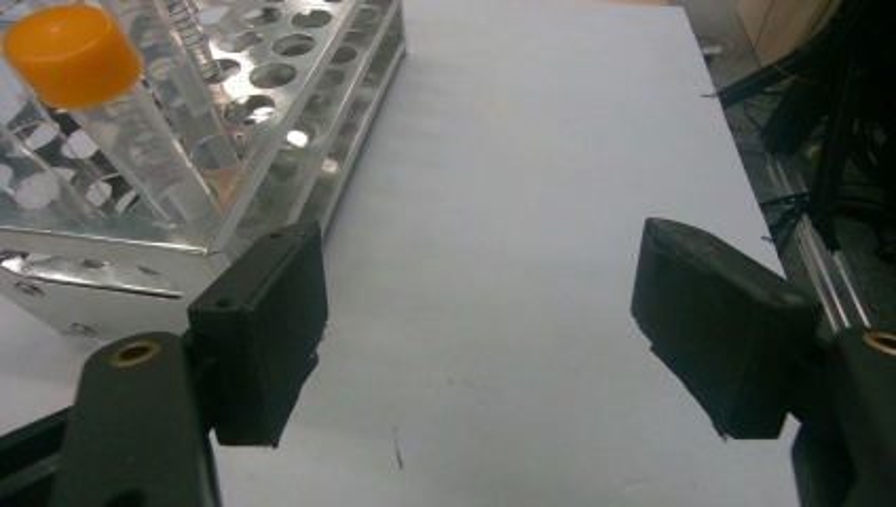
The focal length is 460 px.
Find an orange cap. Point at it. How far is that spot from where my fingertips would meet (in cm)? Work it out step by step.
Where the fingertips would meet: pixel (483, 280), depth ≈ 11.2 cm
Orange cap: pixel (70, 53), depth ≈ 9.0 cm
Forward = object depth - fingertip depth = 9.0 - 11.2 = -2.2 cm
Right of the fingertips ≈ -8.3 cm
Down from the fingertips ≈ -4.6 cm
Straight-line distance = sqrt(forward^2 + right^2 + down^2) = sqrt((-2.2)^2 + (-8.3)^2 + (-4.6)^2) = 9.7 cm
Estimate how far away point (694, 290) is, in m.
0.081
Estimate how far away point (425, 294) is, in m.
0.205
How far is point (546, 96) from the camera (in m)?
0.297
